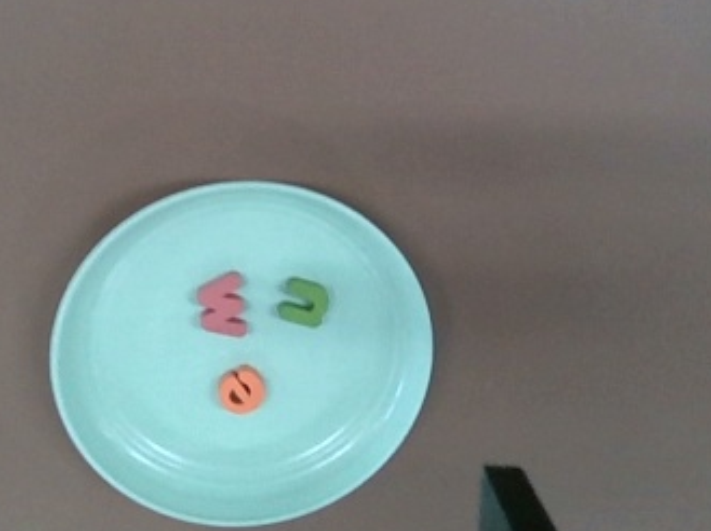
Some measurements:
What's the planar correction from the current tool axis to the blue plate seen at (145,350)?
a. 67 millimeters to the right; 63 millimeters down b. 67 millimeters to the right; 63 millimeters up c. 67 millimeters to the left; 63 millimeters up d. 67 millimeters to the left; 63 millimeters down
d. 67 millimeters to the left; 63 millimeters down
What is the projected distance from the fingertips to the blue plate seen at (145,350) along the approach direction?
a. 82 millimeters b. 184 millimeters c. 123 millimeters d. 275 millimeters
d. 275 millimeters
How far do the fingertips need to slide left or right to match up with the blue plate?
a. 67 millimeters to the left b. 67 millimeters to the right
a. 67 millimeters to the left
